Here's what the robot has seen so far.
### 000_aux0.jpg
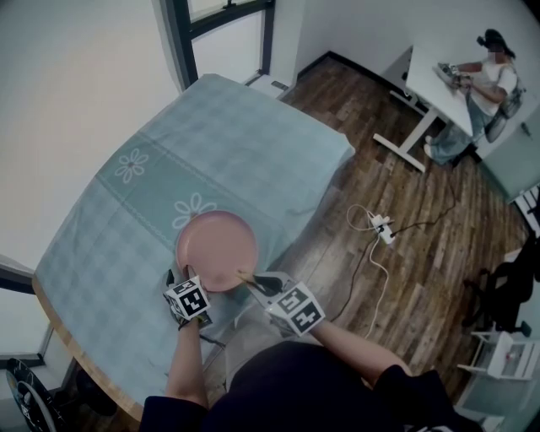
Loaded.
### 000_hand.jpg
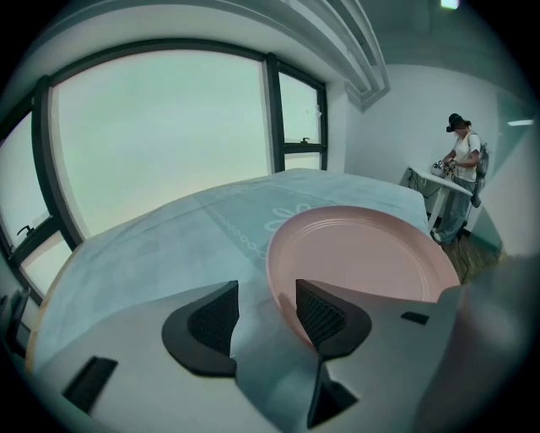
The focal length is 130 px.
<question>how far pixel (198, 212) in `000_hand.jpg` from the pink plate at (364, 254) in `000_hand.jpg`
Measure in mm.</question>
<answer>410 mm</answer>
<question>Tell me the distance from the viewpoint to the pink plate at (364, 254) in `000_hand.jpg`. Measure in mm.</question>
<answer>143 mm</answer>
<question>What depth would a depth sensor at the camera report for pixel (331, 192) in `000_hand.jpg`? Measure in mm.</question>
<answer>411 mm</answer>
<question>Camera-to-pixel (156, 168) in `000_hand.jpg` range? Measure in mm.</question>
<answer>615 mm</answer>
